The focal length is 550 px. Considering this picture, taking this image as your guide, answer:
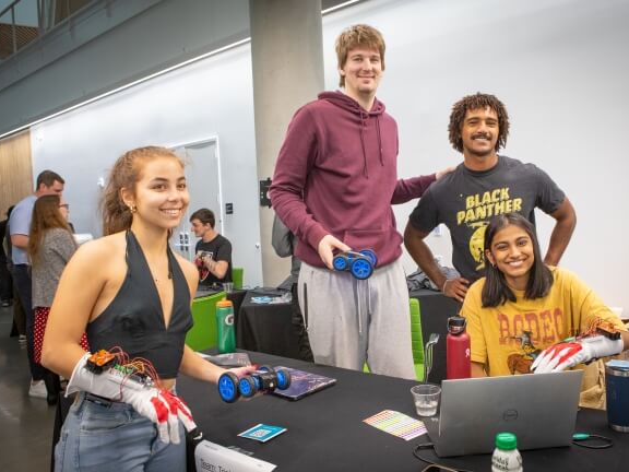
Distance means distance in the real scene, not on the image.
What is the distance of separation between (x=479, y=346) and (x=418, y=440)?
648 mm

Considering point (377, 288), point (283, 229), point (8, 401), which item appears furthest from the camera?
point (8, 401)

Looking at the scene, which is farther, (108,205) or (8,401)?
(8,401)

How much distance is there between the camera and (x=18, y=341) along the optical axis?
6389 mm

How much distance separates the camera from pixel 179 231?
309 inches

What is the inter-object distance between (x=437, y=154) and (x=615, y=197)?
1567 mm

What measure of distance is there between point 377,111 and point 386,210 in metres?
0.37

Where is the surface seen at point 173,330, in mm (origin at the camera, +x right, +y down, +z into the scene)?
(-364, 244, 1416)

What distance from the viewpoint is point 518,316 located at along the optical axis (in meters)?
1.84

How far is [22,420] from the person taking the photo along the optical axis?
12.3ft

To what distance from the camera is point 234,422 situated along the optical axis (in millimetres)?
1496

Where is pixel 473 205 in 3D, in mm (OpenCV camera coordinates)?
(625, -118, 2127)

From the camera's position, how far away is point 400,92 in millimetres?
5277

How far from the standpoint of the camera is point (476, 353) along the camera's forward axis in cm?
185

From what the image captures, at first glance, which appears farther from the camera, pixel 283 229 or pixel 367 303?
pixel 283 229

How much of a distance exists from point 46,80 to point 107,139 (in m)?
1.47

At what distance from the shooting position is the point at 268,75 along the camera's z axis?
15.0ft

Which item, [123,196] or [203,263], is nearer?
[123,196]

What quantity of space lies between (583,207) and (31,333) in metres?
4.32

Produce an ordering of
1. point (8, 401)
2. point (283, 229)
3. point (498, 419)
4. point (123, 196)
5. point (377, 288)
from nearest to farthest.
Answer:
point (498, 419)
point (123, 196)
point (377, 288)
point (283, 229)
point (8, 401)

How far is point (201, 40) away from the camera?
250 inches

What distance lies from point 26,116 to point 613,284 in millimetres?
10109

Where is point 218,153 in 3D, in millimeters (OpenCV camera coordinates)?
(-1245, -1076, 7148)
